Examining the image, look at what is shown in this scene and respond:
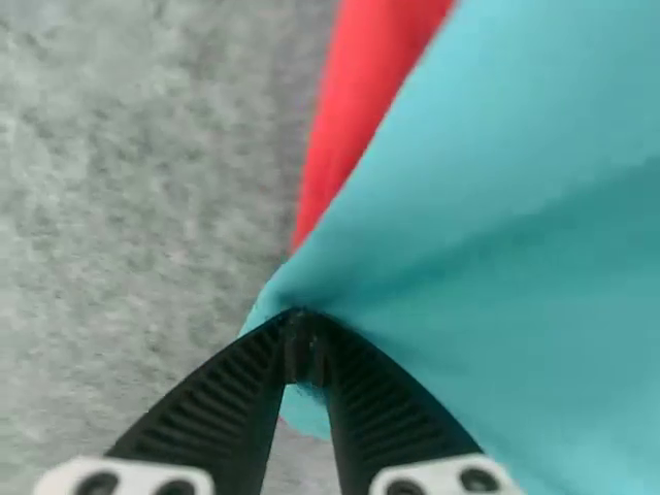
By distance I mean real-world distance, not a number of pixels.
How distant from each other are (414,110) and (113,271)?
96 mm

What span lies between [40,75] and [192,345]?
0.084m

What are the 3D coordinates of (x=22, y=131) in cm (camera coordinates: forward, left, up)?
(11.7, 8.0, 2.9)

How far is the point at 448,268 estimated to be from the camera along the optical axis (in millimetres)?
120

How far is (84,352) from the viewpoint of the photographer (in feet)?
0.505

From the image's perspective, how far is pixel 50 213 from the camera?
128mm

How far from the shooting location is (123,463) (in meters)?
0.074

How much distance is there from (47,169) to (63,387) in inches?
3.31

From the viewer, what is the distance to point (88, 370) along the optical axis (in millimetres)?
158

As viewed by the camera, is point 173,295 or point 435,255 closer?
point 435,255

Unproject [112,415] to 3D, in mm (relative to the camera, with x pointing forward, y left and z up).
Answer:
(169, 82, -60)

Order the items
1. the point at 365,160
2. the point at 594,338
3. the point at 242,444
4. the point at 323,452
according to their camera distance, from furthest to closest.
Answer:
the point at 323,452, the point at 594,338, the point at 365,160, the point at 242,444

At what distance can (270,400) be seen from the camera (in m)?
0.104

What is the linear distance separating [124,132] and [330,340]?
2.84 inches

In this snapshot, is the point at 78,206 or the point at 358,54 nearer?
the point at 358,54

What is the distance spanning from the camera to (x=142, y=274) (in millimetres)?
135

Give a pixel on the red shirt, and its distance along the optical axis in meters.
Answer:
(360, 113), 0.102 meters

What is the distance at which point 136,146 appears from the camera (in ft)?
0.380

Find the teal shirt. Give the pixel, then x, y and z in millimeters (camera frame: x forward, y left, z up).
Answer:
(516, 206), at (113, -43, 10)
